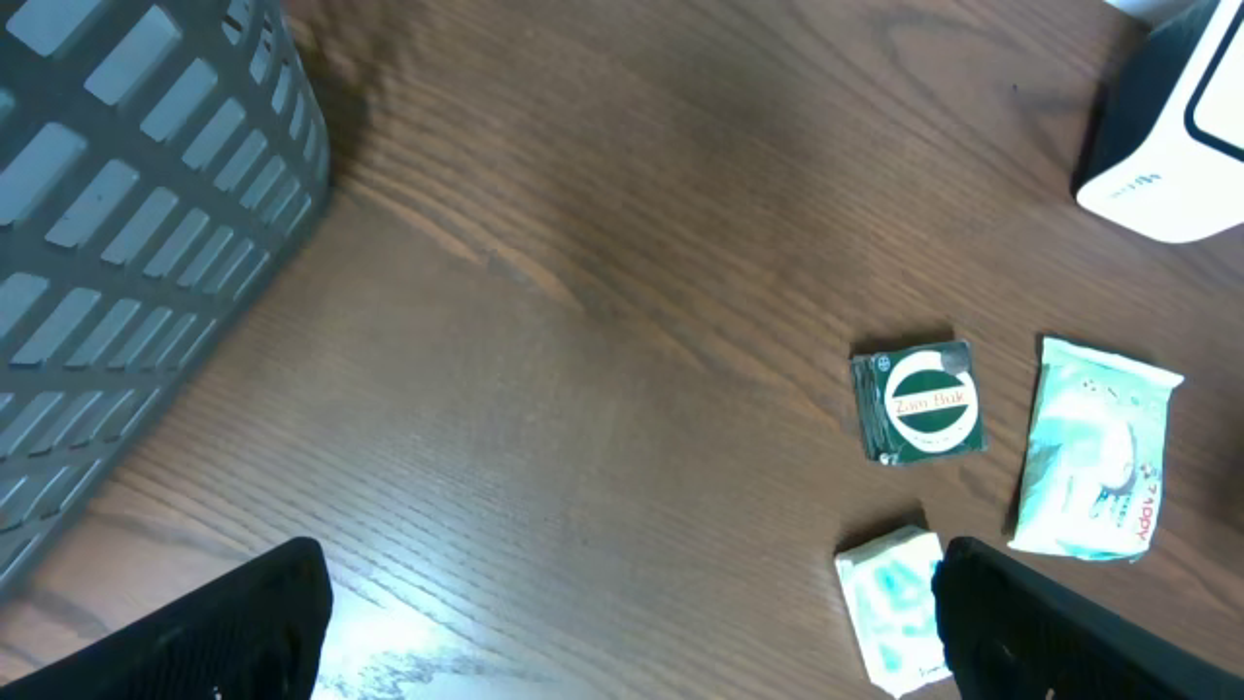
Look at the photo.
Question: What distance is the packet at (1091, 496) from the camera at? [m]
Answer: 0.353 m

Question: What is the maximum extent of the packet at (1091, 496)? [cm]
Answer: 12.5 cm

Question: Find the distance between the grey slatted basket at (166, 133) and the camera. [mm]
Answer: 173 mm

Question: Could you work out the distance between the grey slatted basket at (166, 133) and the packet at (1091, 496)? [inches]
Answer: 17.8 in

